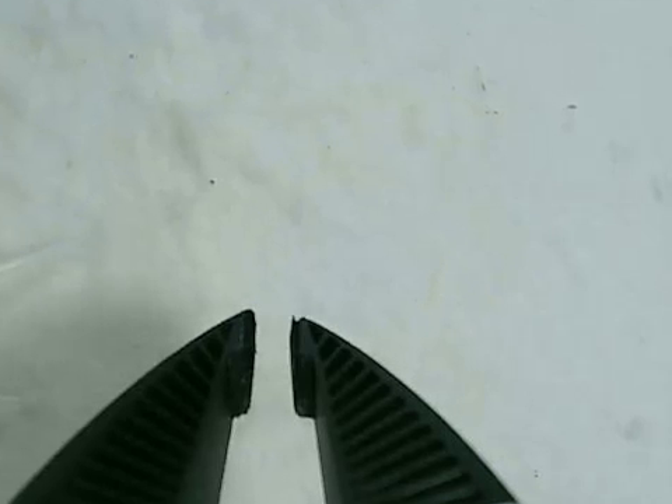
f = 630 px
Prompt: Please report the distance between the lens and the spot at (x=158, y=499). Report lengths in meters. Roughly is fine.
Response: 0.09 meters.

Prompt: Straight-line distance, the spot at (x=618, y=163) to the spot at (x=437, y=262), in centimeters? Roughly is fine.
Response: 8 centimeters.

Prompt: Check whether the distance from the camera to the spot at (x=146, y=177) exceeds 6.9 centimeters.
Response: Yes.

